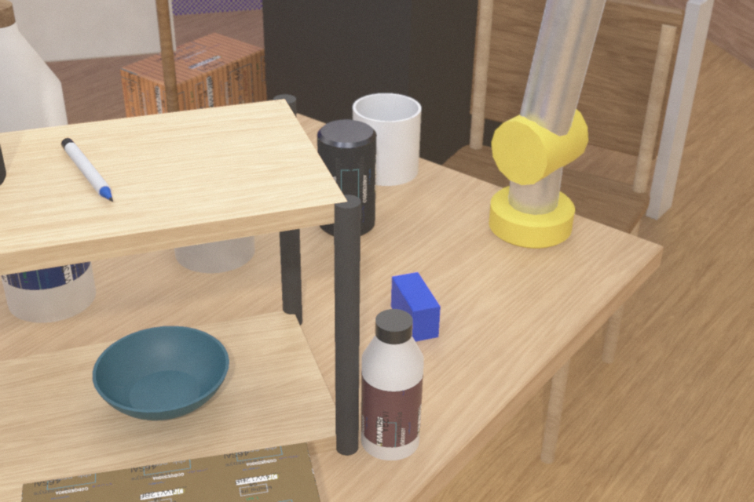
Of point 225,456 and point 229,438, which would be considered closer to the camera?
point 225,456

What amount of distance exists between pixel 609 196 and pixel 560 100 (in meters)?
1.062

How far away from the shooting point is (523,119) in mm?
1054

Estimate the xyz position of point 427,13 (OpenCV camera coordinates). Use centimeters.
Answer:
(11.6, -54.2, 224.1)

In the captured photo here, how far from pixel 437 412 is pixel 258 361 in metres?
0.173

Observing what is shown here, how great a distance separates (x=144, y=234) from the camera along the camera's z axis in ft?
2.204

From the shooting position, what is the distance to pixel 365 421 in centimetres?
82.2

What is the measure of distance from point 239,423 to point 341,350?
13.2 cm

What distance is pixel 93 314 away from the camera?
0.995m

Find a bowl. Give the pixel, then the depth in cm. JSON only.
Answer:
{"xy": [161, 372], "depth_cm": 89.0}

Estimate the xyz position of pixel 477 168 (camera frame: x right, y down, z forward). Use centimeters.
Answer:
(21.8, -18.1, 214.2)

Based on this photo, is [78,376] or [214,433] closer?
[214,433]

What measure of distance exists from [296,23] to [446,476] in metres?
1.769

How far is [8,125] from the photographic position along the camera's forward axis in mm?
865

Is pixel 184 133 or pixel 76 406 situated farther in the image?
pixel 76 406

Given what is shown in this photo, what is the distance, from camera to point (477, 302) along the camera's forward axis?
1025mm

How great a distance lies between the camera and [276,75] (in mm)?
2544

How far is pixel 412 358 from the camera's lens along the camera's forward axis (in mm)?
787

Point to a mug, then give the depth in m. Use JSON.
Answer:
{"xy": [393, 135], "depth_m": 1.193}
